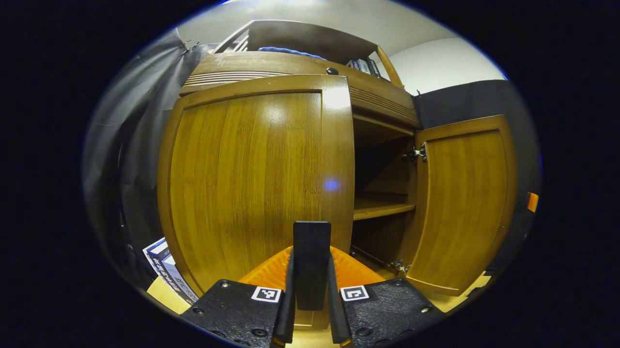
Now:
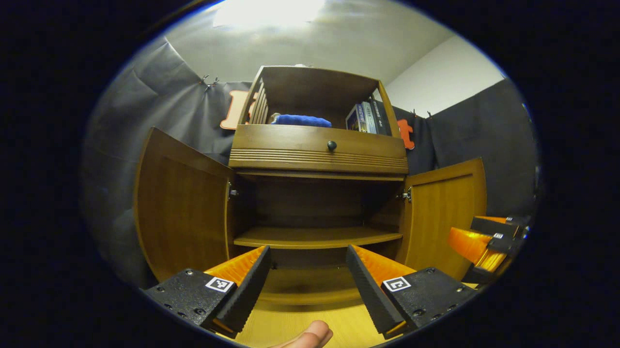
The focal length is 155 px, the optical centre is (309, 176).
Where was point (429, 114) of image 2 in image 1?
[418, 92]
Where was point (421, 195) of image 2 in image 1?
[439, 152]
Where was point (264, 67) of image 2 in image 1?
[254, 21]
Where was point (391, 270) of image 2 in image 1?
on the gripper
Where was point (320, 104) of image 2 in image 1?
hidden
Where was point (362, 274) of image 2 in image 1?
on the gripper
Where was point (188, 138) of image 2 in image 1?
[151, 94]
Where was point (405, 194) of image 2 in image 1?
[417, 152]
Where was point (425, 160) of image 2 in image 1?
hidden
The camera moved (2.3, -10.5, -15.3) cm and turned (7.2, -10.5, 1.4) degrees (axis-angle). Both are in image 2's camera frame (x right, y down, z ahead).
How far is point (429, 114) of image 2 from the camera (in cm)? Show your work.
Same point in image 1: (418, 92)
Lens distortion: too large to triangulate
Depth ≈ 92.9 cm
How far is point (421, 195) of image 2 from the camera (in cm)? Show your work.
Same point in image 1: (439, 152)
Lens distortion: too large to triangulate
Depth ≈ 36.6 cm
